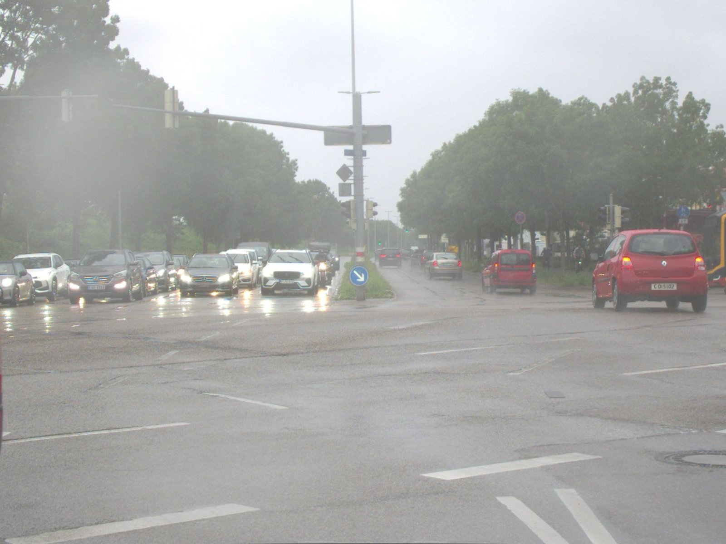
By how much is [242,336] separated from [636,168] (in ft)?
169

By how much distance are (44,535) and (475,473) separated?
11.6ft

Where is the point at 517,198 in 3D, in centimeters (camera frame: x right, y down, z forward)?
(791, -371, 7929)

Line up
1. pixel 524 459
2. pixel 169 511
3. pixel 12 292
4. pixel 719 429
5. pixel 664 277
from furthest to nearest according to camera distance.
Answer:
pixel 664 277 > pixel 719 429 > pixel 524 459 > pixel 169 511 > pixel 12 292

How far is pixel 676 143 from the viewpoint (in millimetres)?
73670

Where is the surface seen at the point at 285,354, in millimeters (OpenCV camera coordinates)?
(-916, 977, 18444)

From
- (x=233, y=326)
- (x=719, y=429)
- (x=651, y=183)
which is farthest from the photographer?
(x=651, y=183)

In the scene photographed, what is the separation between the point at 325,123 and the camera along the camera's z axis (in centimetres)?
4719

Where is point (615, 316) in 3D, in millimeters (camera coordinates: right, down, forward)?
(3989, 703, 24626)

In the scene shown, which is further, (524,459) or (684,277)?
(684,277)

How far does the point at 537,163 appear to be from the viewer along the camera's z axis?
69.8 metres

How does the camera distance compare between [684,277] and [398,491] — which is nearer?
[398,491]

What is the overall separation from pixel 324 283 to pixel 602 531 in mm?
47273

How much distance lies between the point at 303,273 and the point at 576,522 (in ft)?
154

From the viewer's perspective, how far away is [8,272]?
740 centimetres

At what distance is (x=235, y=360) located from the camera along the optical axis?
1779cm

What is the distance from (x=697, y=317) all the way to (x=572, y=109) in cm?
4665

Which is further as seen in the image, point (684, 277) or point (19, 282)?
point (684, 277)

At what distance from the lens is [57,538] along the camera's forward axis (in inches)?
301

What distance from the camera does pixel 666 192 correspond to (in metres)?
74.0

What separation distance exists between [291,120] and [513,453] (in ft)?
119

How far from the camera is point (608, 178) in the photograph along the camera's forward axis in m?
69.0

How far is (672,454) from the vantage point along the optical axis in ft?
35.7
